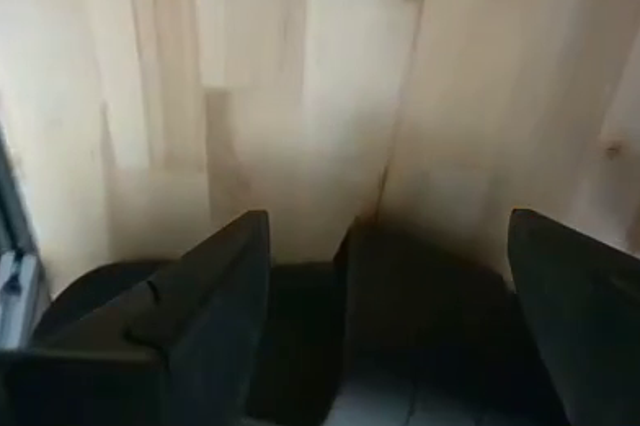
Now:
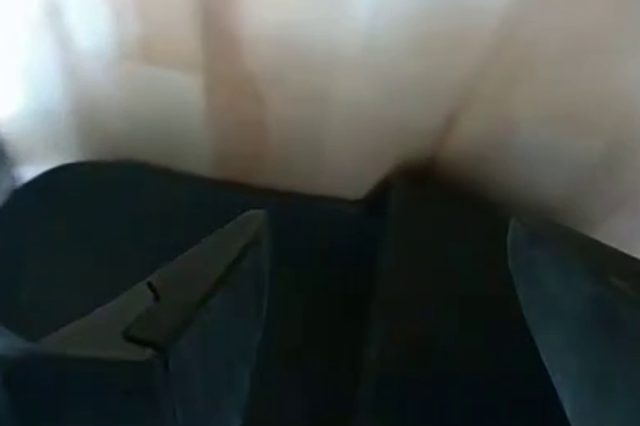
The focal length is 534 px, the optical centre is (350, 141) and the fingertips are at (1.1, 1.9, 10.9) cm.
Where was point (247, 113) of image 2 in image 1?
[239, 198]
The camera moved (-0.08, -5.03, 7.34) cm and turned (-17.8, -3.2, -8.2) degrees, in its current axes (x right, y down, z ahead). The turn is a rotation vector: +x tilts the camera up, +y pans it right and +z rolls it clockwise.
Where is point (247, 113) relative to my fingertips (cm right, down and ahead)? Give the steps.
Match in image 1: (239, 198)
Lens distortion: small
With the camera's turn undone = (239, 198) rotated by (17.8, 3.2, 8.2) degrees = (273, 16)
Shift in y = 16 - 113 = -97 px
Pixels from centre = 16 - 141 = -125 px
Depth = (focal length * move down - pixels from centre * move ahead) / shift = (534 * (-5.03) - (-125) * 7.34) / (-97) = (-2686.02 - (-917.5)) / (-97) = -1768.52 / (-97) = 18.2 cm
Right of the camera = (x - centre x) * depth / focal length = (247 - 350) * 18.2 / 534 = -3.5 cm
Down from the camera = (y - centre y) * depth / focal length = (113 - 141) * 18.2 / 534 = -1.0 cm
From the fingertips = (right, down, depth) - fingertips = (-3.5, -1.0, 18.2) - (1.1, 1.9, 10.9) = (-4.6, -2.9, 7.3) cm
Would the fingertips close on that exact spot? no
